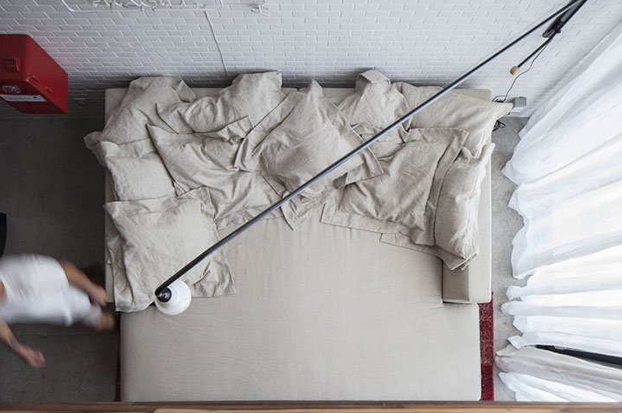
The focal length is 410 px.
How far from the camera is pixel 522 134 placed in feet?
8.51

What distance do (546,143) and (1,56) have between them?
8.89 ft

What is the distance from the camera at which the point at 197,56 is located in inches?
80.6

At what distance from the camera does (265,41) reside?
1.93m

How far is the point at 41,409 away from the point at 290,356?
106 cm

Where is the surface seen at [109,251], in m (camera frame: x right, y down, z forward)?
(-1.00, 0.22, 2.03)

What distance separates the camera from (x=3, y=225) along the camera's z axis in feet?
8.16

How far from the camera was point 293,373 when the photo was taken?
2.02 metres

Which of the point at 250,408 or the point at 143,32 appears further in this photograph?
the point at 143,32

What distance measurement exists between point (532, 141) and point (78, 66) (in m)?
2.51

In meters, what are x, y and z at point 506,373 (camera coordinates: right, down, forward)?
(1.19, 1.02, 2.45)

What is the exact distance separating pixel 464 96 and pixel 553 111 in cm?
51

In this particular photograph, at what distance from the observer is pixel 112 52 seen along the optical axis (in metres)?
2.02

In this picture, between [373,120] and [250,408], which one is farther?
[373,120]

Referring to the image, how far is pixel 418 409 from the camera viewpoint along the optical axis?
1.28 meters

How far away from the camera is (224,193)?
6.81 ft

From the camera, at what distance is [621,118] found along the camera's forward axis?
1.62m

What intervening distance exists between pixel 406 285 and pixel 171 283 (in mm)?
1336

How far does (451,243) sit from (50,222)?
2.49m

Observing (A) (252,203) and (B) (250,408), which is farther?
(A) (252,203)

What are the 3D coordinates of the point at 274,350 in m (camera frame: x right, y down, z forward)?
(-0.18, 0.72, 2.03)
